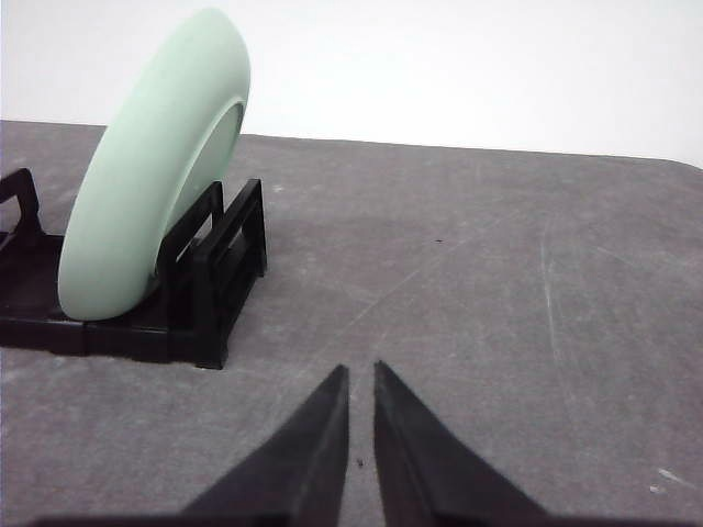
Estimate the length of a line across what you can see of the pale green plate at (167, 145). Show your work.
True span ≈ 17.4 cm
Opposite edges: (63, 311), (239, 35)
Apparent span = √((239 − 63)² + (311 − 35)²) = 327 px
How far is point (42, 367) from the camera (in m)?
0.298
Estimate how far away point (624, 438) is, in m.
0.273
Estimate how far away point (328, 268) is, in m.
0.410
